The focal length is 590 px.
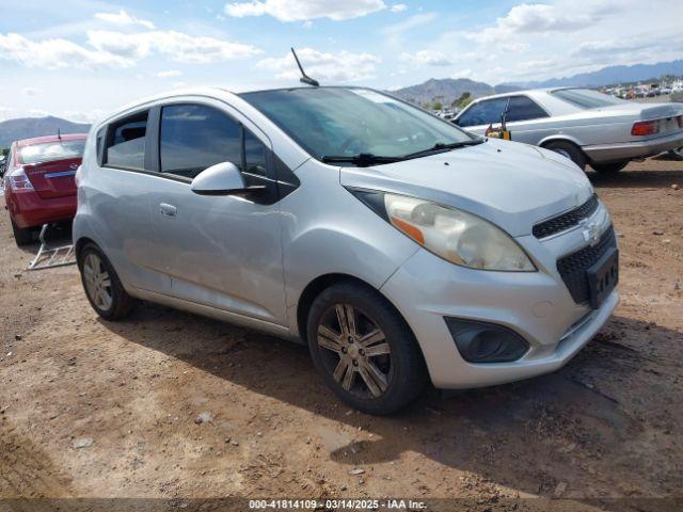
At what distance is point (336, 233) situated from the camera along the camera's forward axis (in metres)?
2.79

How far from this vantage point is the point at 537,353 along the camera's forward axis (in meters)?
2.62

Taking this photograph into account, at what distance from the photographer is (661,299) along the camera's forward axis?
13.7 ft

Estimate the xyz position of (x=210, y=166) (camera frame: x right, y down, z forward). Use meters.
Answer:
(-0.76, -0.52, 3.41)

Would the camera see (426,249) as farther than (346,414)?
No

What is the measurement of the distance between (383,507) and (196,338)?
235 cm

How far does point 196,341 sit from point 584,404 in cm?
263

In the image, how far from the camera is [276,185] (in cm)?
308

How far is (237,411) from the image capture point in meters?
3.23

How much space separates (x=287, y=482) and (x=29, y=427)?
67.6 inches

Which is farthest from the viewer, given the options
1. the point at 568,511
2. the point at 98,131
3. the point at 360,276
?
the point at 98,131

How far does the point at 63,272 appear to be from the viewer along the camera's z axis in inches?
269

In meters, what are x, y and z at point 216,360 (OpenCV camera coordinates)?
(-0.83, 0.69, 3.91)

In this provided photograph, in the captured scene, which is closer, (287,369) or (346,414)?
(346,414)

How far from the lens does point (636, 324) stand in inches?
147

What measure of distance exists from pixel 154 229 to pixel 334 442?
1885 mm

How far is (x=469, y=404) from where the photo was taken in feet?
9.87

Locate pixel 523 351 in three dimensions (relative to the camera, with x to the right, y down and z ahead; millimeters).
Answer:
(805, 422, 2600)

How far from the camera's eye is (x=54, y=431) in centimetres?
326

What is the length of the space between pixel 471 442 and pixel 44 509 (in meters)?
1.93

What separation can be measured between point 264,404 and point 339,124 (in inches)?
64.6

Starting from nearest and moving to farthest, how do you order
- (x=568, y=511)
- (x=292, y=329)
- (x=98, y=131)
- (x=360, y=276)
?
(x=568, y=511) < (x=360, y=276) < (x=292, y=329) < (x=98, y=131)

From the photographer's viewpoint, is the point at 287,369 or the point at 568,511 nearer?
the point at 568,511
